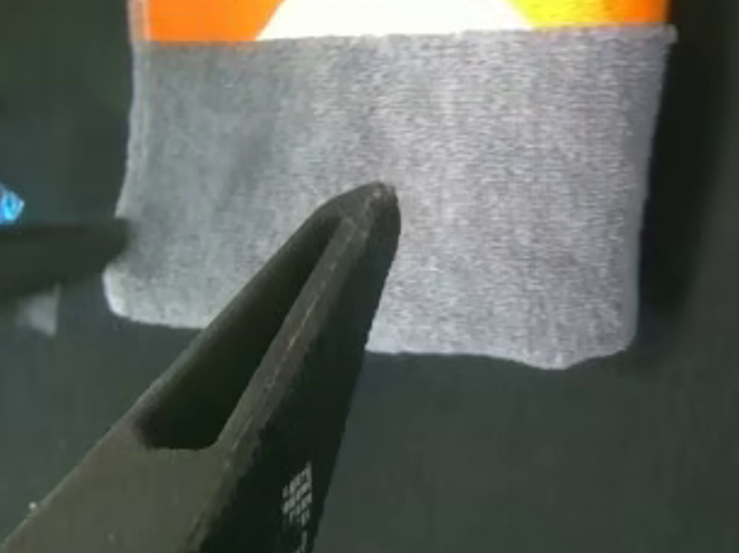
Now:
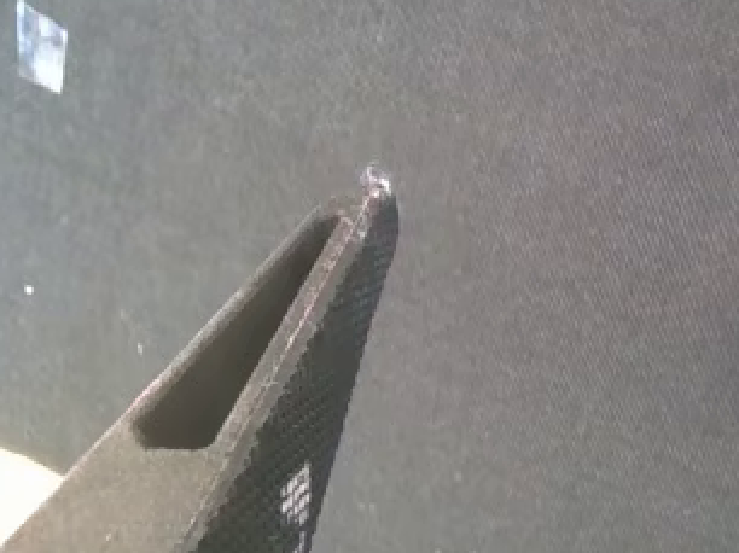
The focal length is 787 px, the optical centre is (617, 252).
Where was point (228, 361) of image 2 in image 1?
on the gripper
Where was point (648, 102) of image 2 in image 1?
hidden
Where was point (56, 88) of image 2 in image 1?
[51, 331]
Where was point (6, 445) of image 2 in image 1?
out of view
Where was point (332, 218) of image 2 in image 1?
on the gripper
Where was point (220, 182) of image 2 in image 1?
hidden
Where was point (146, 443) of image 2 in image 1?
on the gripper
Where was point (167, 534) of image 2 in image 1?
on the gripper
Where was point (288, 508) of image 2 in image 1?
on the gripper
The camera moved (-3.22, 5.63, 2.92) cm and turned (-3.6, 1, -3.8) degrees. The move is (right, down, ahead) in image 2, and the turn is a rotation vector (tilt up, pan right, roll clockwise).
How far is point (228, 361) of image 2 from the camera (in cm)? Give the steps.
Same point in image 1: it moves with the camera, so can't triangulate
Depth by eye ~ 9.3 cm
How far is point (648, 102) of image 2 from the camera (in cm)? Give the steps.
Same point in image 1: hidden, so can't triangulate
Depth by eye ~ 23.0 cm
